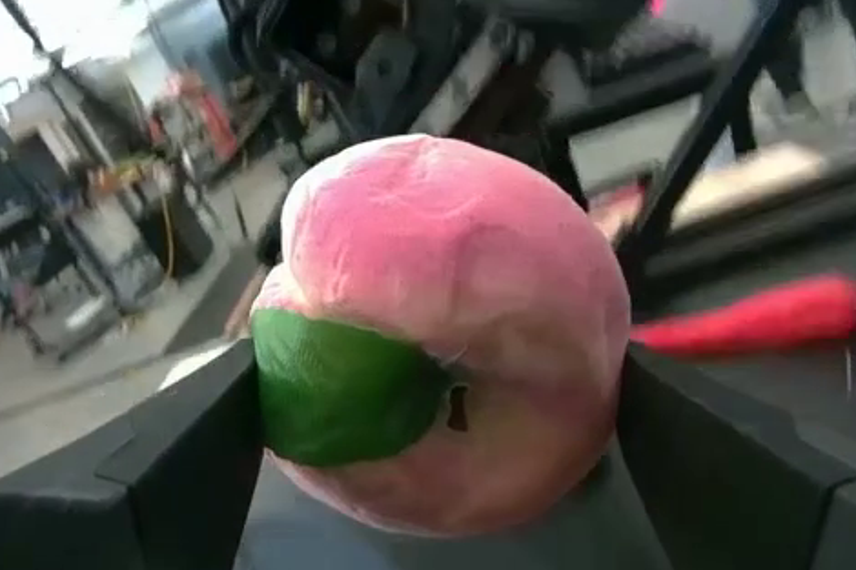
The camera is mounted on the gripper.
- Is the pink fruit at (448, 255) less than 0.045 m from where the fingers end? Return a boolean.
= True
